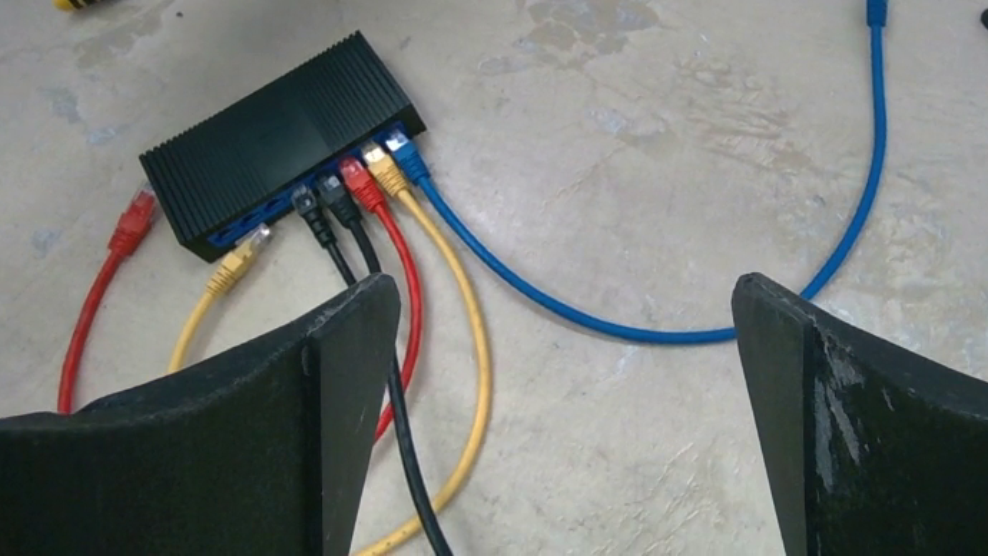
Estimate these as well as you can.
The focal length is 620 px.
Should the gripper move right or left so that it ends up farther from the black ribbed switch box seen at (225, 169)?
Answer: right
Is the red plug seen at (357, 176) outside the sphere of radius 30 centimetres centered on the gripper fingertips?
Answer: no
